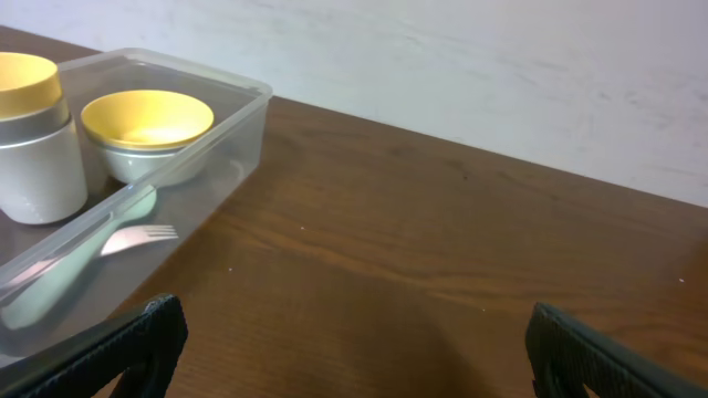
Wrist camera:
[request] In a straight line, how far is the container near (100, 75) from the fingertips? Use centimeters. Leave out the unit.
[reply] 39.6
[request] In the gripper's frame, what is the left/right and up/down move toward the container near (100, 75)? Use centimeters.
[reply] left 25.4, up 3.4
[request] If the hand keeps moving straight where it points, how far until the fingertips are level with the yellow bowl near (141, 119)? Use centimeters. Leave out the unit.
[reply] 31.3
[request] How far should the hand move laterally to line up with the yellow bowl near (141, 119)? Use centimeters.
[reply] left 23.0
